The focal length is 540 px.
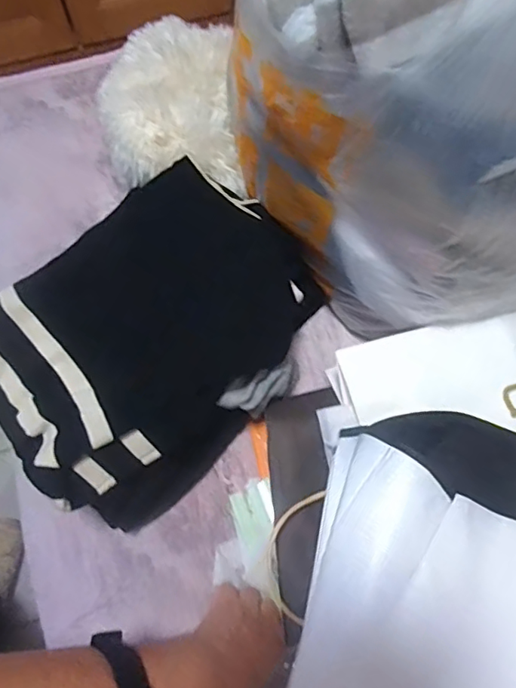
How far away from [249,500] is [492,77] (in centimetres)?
35.8

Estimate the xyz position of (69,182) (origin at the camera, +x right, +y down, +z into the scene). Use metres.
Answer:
(-0.208, -0.178, 0.595)

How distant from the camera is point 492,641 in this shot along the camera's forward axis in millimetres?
352

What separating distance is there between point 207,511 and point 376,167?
317mm

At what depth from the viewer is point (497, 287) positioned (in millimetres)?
419

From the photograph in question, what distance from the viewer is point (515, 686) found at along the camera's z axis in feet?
1.139

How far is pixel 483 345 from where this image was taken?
1.523ft

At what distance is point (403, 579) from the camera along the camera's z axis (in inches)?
12.93

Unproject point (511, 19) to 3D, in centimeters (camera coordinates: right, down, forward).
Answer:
(12.8, -16.3, 28.1)

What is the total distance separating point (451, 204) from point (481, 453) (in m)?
0.176

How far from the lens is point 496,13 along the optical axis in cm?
28.5

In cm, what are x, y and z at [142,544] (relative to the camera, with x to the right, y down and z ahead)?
(-10.1, 17.4, 46.1)

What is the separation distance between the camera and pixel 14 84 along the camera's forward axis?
2.126ft

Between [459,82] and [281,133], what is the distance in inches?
5.71

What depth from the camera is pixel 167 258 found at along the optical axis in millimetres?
456

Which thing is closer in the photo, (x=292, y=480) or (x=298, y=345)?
(x=292, y=480)

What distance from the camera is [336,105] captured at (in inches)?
13.68

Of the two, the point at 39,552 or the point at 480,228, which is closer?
the point at 480,228

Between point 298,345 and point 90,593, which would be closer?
point 90,593

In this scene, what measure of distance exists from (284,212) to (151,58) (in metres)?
0.222

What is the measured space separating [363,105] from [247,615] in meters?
0.378

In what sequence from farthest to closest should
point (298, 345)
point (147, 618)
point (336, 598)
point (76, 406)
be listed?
point (298, 345) > point (147, 618) > point (76, 406) > point (336, 598)

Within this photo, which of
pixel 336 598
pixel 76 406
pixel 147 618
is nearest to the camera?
pixel 336 598
